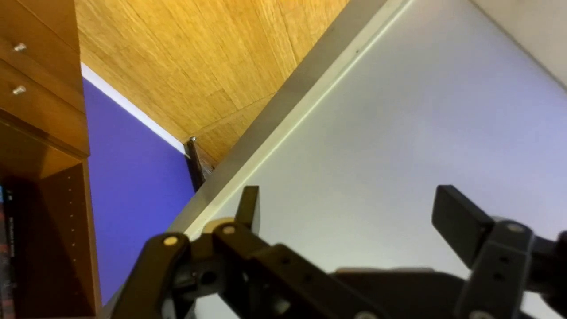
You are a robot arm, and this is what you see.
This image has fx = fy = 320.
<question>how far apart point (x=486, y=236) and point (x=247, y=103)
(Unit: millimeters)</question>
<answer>2137 mm.</answer>
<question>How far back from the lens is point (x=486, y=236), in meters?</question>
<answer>0.122 m.</answer>
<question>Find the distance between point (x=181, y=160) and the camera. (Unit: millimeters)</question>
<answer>2207 mm.</answer>
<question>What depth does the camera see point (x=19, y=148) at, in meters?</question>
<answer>0.606 m.</answer>
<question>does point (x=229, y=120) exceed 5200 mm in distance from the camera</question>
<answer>No.</answer>
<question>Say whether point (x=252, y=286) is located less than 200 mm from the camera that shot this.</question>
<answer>Yes.</answer>
